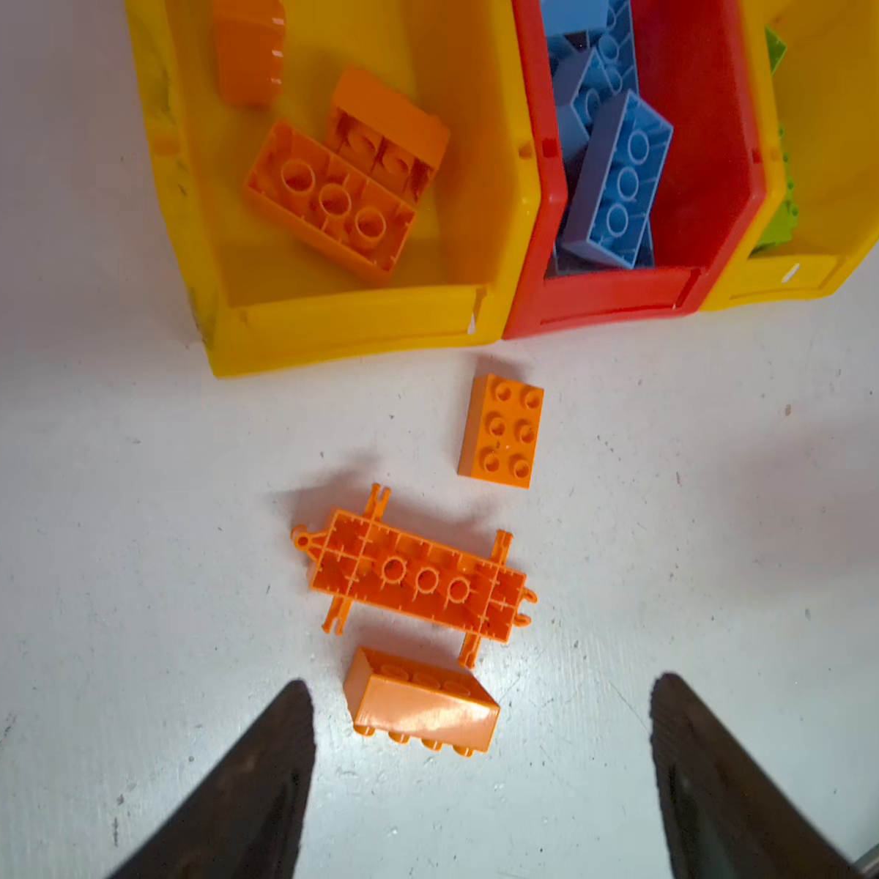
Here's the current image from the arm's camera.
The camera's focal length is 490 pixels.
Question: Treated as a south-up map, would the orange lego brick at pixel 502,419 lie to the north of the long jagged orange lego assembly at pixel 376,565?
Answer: no

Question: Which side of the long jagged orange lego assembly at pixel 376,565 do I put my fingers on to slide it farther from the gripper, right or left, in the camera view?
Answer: right

